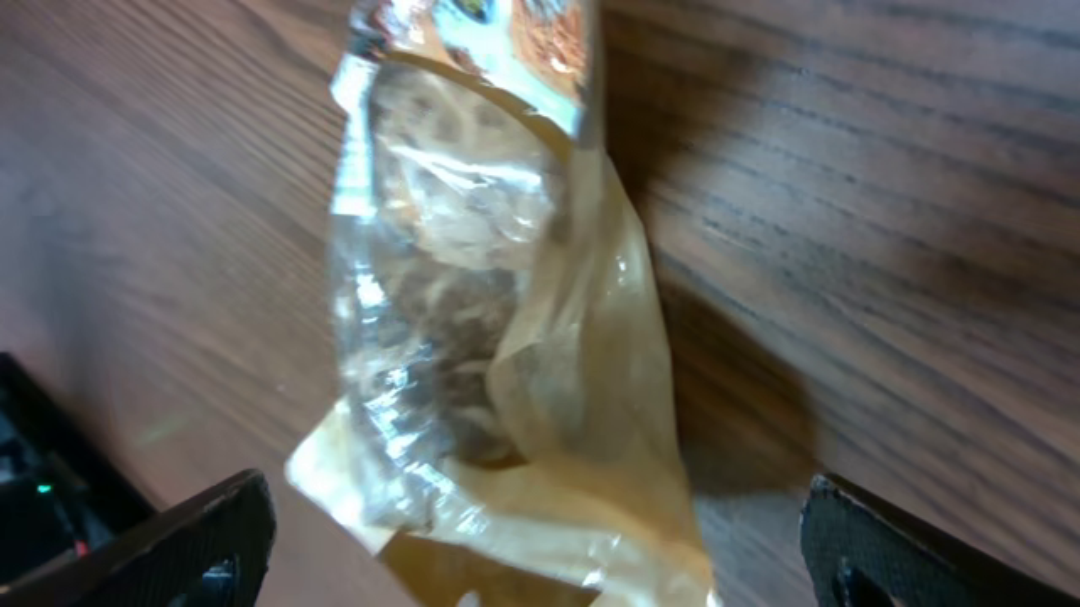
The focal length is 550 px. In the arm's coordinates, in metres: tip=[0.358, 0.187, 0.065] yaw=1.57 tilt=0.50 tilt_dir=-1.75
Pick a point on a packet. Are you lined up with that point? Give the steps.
Packet: pixel (490, 462)
Going straight down, the gripper lands at: (627, 386)
Error right in the image: about -0.019 m
Error up in the image: about -0.009 m
Image right, in the arm's axes = (cos(yaw), sin(yaw)) = (cos(1.57), sin(1.57)) = (0.001, 1.000)
Image up, in the arm's axes = (-sin(yaw), cos(yaw)) = (-1.000, 0.001)
Move = error right * image right + error up * image up = -0.019 * (0.001, 1.000) + (-0.009) * (-1.000, 0.001) = (0.009, -0.019) m
New position = tip + move = (0.358, 0.187) + (0.009, -0.019) = (0.367, 0.168) m
Distance to move = sqrt(0.009^2 + (-0.019)^2) = 0.021 m
Lined up (within 0.02 m)? 0.021 >= 0.02, so no
